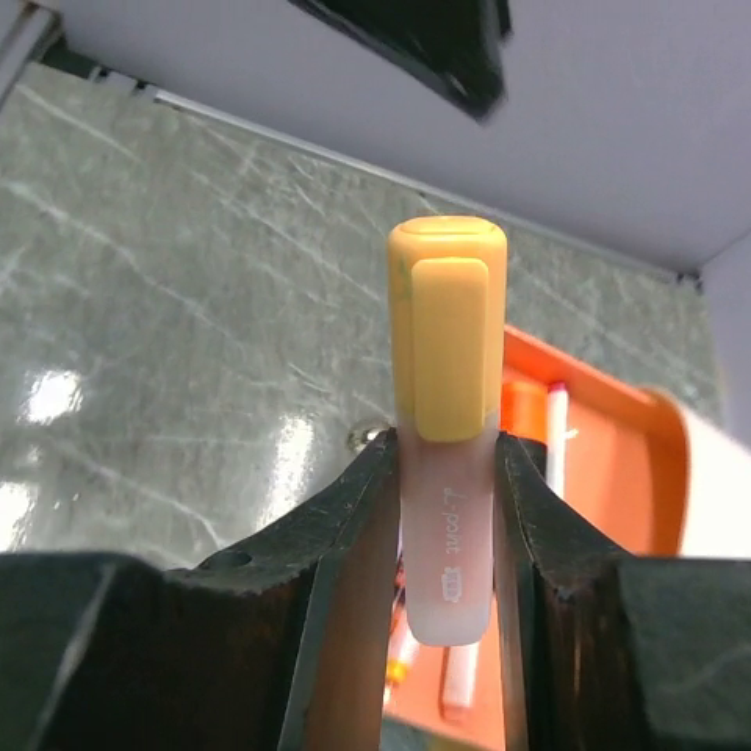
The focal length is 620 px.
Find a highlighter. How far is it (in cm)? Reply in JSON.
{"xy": [445, 258], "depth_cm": 11.7}
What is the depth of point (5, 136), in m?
0.46
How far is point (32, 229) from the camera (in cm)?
44.1
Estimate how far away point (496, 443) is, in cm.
13.6
